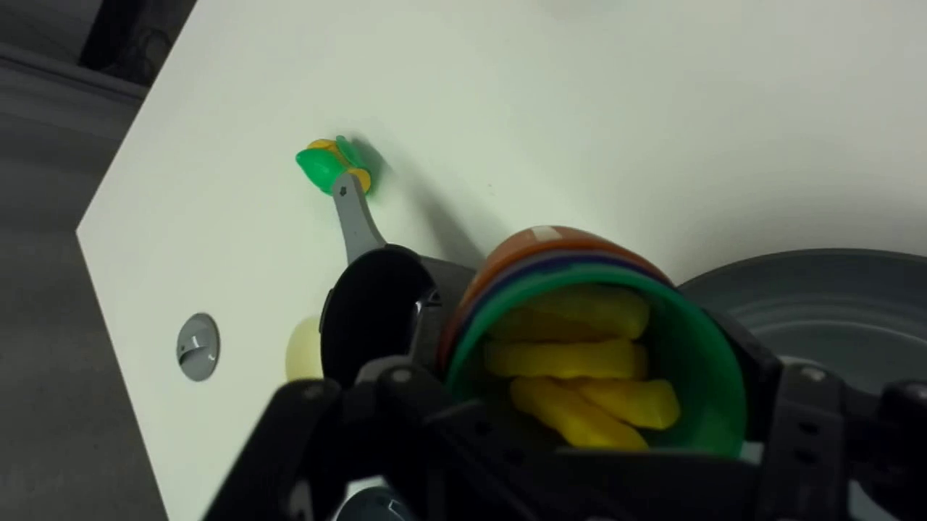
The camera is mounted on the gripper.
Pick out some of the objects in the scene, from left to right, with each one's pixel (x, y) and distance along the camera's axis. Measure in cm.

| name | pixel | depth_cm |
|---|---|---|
| pale yellow object | [303, 354] | 46.8 |
| green and yellow toy | [323, 161] | 43.5 |
| pale yellow object | [580, 422] | 15.5 |
| pale yellow object | [582, 312] | 16.6 |
| pale yellow object | [616, 358] | 16.3 |
| pale yellow object | [654, 404] | 15.7 |
| dark gray plate | [860, 315] | 25.3 |

